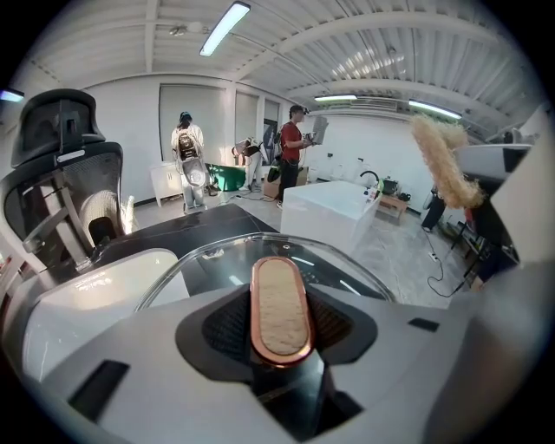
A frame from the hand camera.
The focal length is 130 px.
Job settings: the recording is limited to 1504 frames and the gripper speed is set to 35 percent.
Question: What is the distance between the camera and point (199, 122) (m)?
Answer: Estimated at 2.38m.

Question: Can you tell how far point (209, 125) is from the camera (m)?
Answer: 2.56m from the camera.

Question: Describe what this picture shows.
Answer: A wide fisheye view from a gripper shows a bright white room with a few people standing in the background, a black mesh chair on the left, a large white box-like table, and a beige oval pad with a copper-coloured rim in the foreground.

Question: checking depth order, point (207, 148) or the point at pixel (280, 312) nearer the camera?
Answer: Going with the point at pixel (280, 312).

Question: Tell me the distance between the point at pixel (280, 312) and point (209, 125). Measure in m.
Answer: About 3.82m apart.

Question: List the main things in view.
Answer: In view are people, a black mesh chair, a white box-like table, a green container, a fluffy tan object, ceiling lights, cables on the floor and parts of the gripper.

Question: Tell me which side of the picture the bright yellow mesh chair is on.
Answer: The mesh chair is on the left, but it is black, not yellow.

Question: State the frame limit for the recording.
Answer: The recording is limited to 1504 frames.

